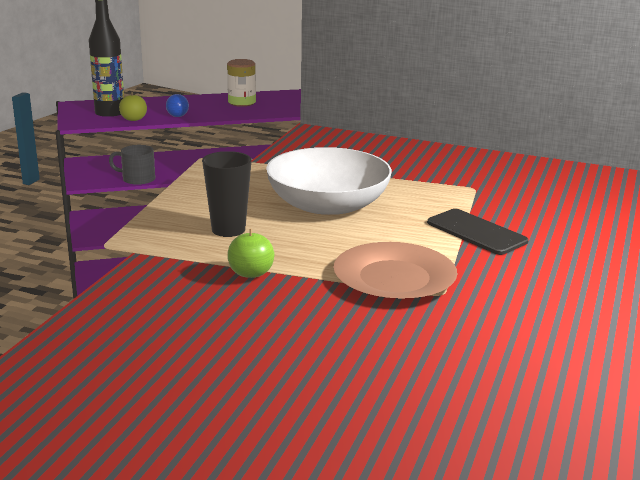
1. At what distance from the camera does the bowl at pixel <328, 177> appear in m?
1.54 m
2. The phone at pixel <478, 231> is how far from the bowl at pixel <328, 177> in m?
0.29 m
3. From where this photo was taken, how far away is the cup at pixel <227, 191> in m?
1.32 m
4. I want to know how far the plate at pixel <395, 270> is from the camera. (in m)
1.26 m
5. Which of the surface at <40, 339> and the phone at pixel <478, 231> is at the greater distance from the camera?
The phone at pixel <478, 231>
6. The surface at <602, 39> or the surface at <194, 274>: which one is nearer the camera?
The surface at <194, 274>
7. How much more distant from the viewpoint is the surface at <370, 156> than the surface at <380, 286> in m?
0.29 m
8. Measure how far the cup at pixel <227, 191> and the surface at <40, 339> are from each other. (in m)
0.35 m
